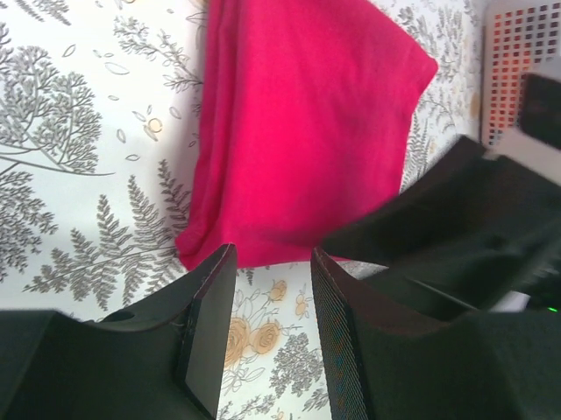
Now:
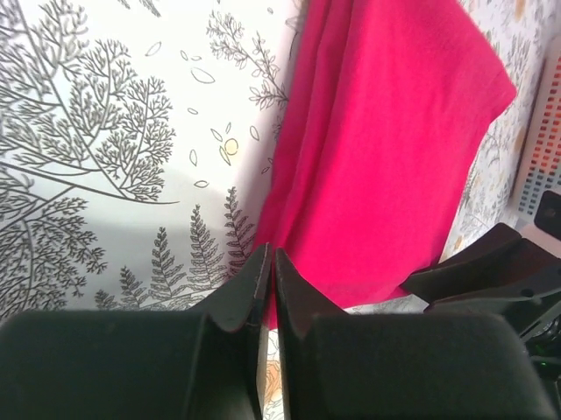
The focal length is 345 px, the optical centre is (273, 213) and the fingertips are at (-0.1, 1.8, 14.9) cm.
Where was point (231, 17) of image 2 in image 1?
[135, 20]
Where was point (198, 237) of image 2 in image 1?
[138, 203]
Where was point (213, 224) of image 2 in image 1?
[150, 191]
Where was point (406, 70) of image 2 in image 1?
[310, 44]
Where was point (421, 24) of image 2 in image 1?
[316, 6]
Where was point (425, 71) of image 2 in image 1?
[331, 45]
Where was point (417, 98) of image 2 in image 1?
[329, 69]
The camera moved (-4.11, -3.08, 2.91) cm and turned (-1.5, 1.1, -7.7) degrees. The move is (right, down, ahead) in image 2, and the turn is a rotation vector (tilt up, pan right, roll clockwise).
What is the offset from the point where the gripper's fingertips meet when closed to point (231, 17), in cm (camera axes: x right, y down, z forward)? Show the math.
Same point in image 1: (135, 20)
Lens distortion: small
Corrected for the turn = (135, 20) rotated by (1.5, -1.1, 7.7) degrees = (153, -11)
Disparity in x = 153 - 231 = -78 px
Pixels from centre = 153 - 273 = -120 px
Depth = (focal length · move right - pixels from centre · move ahead) / disparity = (345 · (-4.11) - (-120) · 2.91) / (-78) = (-1417.95 - (-349.2)) / (-78) = -1068.75 / (-78) = 13.7 cm
Right of the camera = (x - centre x) · depth / focal length = (231 - 273) · 13.7 / 345 = -1.7 cm
Down from the camera = (y - centre y) · depth / focal length = (17 - 213) · 13.7 / 345 = -7.8 cm
Offset = (right, down, depth) - fingertips = (-1.7, -7.8, 13.7) - (-0.1, 1.8, 14.9) = (-1.6, -9.6, -1.2) cm
Would the fingertips close on that exact spot? no
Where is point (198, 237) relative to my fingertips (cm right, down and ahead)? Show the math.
Same point in image 1: (138, 203)
Lens distortion: small
Corrected for the turn = (138, 203) rotated by (1.5, -1.1, 7.7) degrees = (133, 175)
Disparity in x = 133 - 198 = -65 px
Pixels from centre = 133 - 273 = -140 px
Depth = (focal length · move right - pixels from centre · move ahead) / disparity = (345 · (-4.11) - (-140) · 2.91) / (-65) = (-1417.95 - (-407.4)) / (-65) = -1010.55 / (-65) = 15.5 cm
Right of the camera = (x - centre x) · depth / focal length = (198 - 273) · 15.5 / 345 = -3.4 cm
Down from the camera = (y - centre y) · depth / focal length = (237 - 213) · 15.5 / 345 = 1.1 cm
Offset = (right, down, depth) - fingertips = (-3.4, 1.1, 15.5) - (-0.1, 1.8, 14.9) = (-3.3, -0.7, 0.6) cm
Would the fingertips close on that exact spot? maybe
